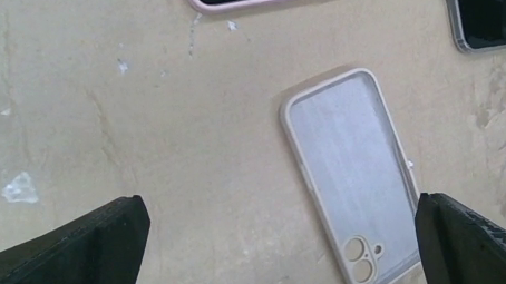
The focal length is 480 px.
the pale phone case @ <334, 116> measured length: 0.155 meters
